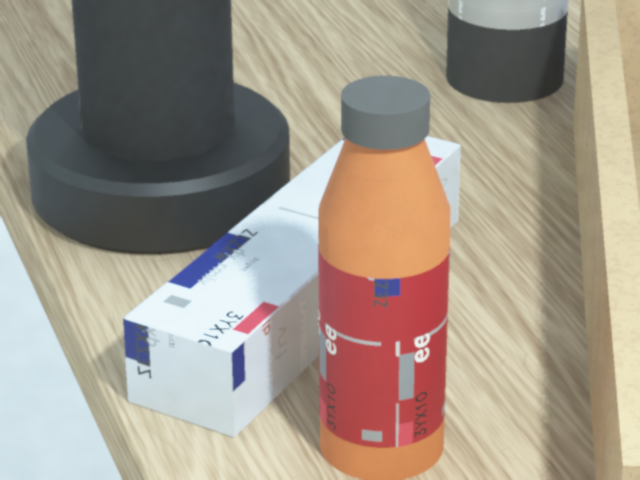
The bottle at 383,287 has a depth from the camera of 66.9 centimeters.
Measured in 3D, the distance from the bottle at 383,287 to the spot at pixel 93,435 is 152.6 centimeters.
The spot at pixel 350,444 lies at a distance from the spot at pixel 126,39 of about 21.7 centimeters.
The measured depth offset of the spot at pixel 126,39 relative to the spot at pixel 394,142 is 17.3 centimeters.
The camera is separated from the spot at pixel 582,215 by 85.2 centimeters.
